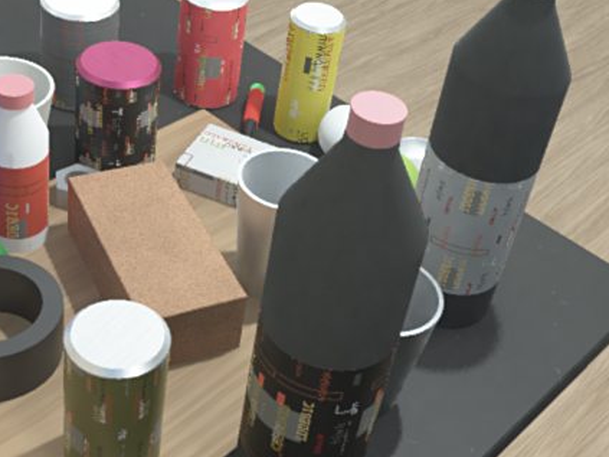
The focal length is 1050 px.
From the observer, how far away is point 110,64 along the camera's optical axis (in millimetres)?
907

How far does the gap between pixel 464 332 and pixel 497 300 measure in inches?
2.17

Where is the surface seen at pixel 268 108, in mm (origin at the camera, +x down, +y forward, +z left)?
(-124, 1091, 38)

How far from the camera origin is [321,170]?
56.9cm

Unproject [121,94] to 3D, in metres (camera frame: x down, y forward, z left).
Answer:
(-0.114, 0.892, 0.156)

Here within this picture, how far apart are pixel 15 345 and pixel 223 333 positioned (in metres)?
0.16

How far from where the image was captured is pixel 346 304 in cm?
58.1

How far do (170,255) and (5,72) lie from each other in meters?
0.27

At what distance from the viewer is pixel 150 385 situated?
654mm

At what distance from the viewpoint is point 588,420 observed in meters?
1.81

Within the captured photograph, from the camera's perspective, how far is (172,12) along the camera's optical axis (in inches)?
47.72

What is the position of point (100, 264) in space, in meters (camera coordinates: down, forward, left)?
(0.028, 0.829, 0.162)

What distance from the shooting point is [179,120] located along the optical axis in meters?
1.05

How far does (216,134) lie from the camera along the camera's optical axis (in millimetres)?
993

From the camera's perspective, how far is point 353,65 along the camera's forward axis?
2.58 meters
